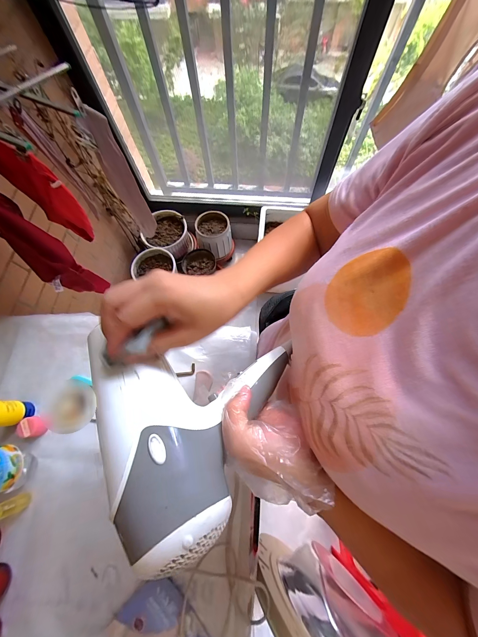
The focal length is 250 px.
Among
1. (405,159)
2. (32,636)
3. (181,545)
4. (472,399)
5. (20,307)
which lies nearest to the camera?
(472,399)

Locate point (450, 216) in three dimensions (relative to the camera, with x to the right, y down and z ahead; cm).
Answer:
(13.5, -6.5, 15.7)

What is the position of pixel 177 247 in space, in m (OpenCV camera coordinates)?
(-0.320, -0.371, 1.294)

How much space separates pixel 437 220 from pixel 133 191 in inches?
26.17

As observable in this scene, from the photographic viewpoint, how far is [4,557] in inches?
14.74

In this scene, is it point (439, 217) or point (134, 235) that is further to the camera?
point (134, 235)

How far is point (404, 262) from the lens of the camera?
0.573ft

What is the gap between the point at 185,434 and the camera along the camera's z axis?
0.637ft

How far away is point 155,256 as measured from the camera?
50.37 inches

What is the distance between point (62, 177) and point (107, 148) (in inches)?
8.84

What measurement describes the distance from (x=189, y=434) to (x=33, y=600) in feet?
1.43

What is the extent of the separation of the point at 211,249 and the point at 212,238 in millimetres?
73

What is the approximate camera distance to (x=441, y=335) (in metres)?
0.15

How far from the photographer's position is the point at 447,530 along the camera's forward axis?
0.434ft

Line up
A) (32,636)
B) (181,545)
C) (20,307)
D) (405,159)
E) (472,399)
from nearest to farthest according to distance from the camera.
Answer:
(472,399) → (181,545) → (405,159) → (32,636) → (20,307)

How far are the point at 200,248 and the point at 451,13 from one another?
108.4cm

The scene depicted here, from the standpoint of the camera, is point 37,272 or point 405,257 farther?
point 37,272

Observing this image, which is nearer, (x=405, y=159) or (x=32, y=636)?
(x=405, y=159)

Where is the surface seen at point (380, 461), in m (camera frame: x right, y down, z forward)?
(0.088, 0.089, 0.154)

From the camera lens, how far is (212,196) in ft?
4.55

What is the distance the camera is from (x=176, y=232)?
4.400ft

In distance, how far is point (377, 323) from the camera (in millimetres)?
183

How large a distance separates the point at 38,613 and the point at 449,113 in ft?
2.39
